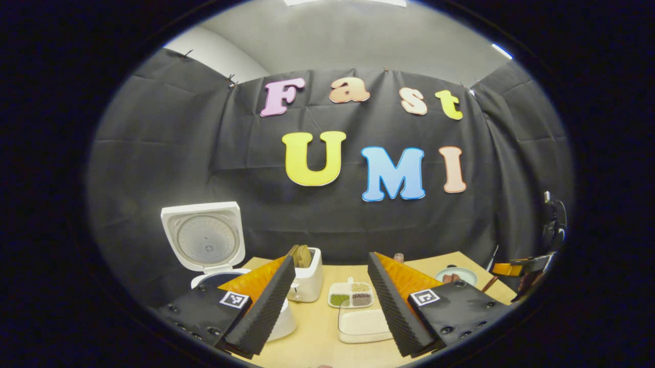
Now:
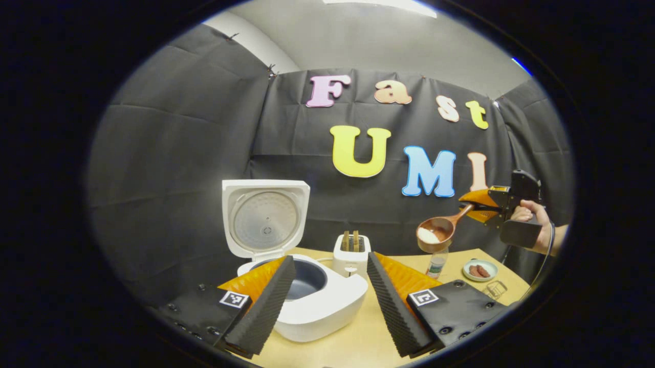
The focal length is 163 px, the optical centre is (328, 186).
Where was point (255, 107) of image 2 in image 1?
[213, 122]
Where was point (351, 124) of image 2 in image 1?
[303, 131]
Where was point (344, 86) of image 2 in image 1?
[297, 89]
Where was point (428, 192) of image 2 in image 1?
[392, 195]
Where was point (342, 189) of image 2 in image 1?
[298, 199]
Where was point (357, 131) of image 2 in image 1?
[309, 137]
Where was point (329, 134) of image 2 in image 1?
[282, 143]
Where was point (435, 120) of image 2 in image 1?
[399, 115]
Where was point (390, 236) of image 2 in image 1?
[352, 246]
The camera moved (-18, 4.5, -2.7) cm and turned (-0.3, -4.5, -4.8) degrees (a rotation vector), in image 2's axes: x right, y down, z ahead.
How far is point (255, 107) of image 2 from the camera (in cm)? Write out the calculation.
Match in image 1: (213, 122)
Lens distortion: too large to triangulate
Depth by eye ≈ 92.7 cm
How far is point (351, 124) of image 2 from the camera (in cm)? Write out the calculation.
Match in image 1: (303, 131)
Lens distortion: too large to triangulate
Depth by eye ≈ 92.3 cm
